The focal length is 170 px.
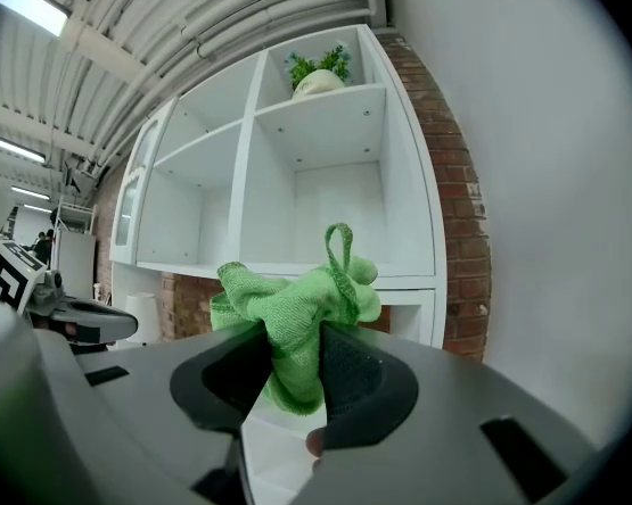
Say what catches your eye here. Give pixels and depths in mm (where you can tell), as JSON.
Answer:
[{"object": "cloth", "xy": [295, 312], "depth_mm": 93}, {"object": "potted plant", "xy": [319, 73]}]

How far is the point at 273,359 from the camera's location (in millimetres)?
98

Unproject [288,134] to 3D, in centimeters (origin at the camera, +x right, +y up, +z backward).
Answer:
(-5.8, 26.7, -33.6)

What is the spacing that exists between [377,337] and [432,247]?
0.538 ft

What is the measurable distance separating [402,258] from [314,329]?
248 mm

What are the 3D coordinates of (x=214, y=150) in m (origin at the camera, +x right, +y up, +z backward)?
(-0.265, 0.268, -0.362)

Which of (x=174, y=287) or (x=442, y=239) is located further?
(x=174, y=287)

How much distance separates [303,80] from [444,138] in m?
0.52

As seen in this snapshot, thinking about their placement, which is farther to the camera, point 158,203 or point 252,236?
point 158,203

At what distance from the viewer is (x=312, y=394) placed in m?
0.10

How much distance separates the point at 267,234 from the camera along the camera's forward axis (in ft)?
1.11

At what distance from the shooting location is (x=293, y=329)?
0.301ft

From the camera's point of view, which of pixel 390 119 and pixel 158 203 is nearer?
pixel 390 119

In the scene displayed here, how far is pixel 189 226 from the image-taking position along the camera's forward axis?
54.5 centimetres

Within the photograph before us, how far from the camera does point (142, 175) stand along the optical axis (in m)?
0.36

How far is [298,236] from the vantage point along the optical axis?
0.49 metres

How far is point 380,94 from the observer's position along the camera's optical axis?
0.23 meters

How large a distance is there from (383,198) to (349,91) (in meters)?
0.28
